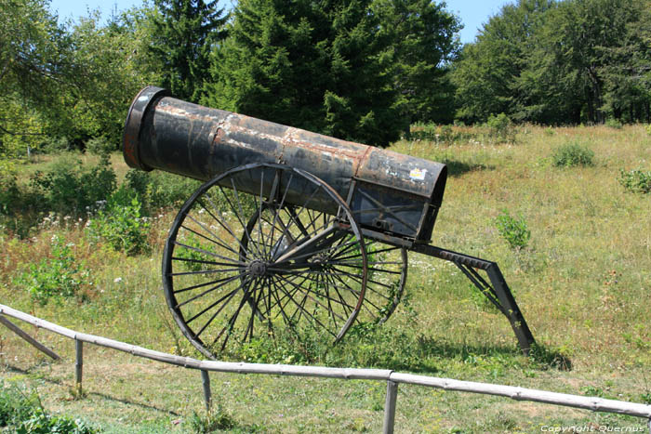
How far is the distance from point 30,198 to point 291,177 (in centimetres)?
1262

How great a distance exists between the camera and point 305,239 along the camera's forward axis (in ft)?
21.3

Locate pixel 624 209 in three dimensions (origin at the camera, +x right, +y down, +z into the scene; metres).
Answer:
(6.99, -0.17, 12.57)

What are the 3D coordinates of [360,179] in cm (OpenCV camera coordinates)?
(39, -42, 606)

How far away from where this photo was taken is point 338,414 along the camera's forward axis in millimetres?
4828

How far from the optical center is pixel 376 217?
610cm

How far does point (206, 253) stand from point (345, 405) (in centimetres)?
239

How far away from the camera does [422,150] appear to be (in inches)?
808

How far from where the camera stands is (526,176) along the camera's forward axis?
16.0 m

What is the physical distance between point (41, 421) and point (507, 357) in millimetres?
4948

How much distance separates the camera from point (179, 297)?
29.7ft

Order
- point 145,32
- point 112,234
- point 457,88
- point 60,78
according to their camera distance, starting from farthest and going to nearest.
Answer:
point 457,88, point 145,32, point 60,78, point 112,234

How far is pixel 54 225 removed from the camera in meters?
12.6

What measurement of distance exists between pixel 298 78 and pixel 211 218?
18.2 feet

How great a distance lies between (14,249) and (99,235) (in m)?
1.61

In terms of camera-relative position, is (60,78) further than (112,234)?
Yes

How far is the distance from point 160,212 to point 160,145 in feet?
25.9

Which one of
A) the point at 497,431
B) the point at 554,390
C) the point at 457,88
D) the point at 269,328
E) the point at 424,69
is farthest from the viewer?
the point at 457,88

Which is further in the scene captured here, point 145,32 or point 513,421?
point 145,32

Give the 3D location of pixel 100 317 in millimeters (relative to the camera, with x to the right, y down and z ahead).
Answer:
(-3414, 1527, 8172)

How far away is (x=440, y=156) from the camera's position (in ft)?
62.8

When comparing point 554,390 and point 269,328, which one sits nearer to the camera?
point 554,390

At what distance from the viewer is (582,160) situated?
16.4 m
